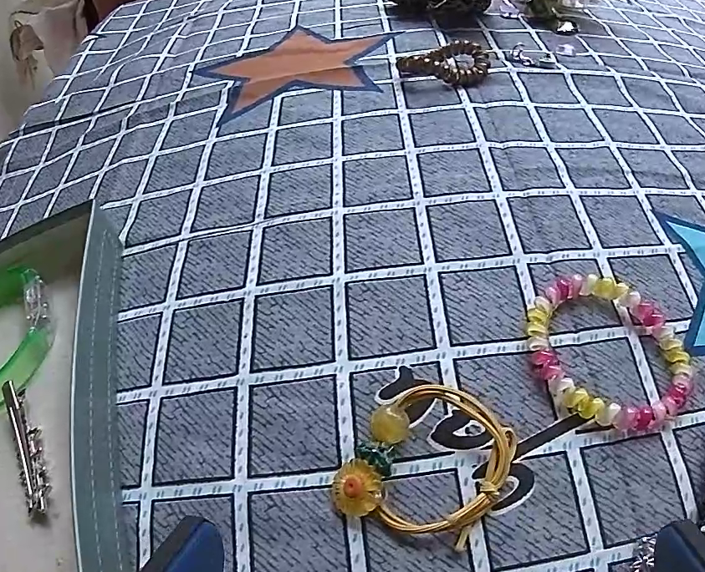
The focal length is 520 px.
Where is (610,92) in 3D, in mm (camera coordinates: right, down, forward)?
(170, -142, 310)

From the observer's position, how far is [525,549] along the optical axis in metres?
0.142

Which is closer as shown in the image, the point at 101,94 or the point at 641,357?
the point at 641,357

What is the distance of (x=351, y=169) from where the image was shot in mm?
270

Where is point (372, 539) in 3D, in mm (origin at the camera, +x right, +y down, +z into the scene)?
(5, 81, 152)

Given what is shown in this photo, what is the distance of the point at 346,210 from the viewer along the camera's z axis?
0.820 ft

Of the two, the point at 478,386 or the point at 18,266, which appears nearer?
the point at 478,386

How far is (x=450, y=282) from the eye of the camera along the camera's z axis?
0.214 m

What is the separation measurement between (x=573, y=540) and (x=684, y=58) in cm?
41.8

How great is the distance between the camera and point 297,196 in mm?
262

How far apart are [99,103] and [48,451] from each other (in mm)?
307

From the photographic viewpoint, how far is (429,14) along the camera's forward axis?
16.06 inches

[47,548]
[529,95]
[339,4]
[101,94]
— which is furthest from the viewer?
[339,4]

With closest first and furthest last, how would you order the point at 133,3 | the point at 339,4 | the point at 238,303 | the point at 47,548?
the point at 47,548, the point at 238,303, the point at 339,4, the point at 133,3

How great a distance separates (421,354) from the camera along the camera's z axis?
0.637ft

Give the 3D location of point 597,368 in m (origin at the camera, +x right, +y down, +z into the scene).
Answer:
(0.093, 0.030, 0.180)

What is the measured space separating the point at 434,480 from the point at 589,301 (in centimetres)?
10.1

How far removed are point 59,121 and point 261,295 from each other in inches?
11.63

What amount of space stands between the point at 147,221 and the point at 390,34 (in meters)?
0.245

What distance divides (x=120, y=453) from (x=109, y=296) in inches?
2.93

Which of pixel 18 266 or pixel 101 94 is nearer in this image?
pixel 18 266

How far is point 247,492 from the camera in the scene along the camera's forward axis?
16.8 centimetres

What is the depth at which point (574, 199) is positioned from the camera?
0.240 m
